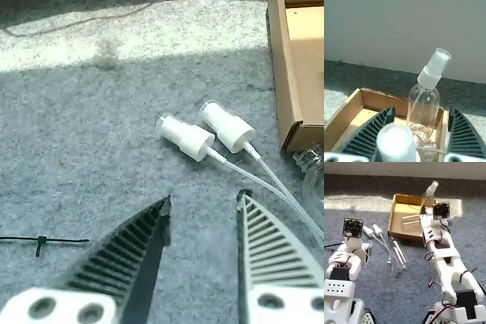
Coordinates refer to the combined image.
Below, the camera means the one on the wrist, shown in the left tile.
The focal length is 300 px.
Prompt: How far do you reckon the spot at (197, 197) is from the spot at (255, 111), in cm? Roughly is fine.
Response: About 8 cm.

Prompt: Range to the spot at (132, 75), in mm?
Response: Approximately 272 mm.

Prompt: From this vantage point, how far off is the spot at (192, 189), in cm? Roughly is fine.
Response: Approximately 22 cm.

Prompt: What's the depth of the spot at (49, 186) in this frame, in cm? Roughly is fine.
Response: Its depth is about 24 cm.

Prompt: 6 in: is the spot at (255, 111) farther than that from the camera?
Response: yes

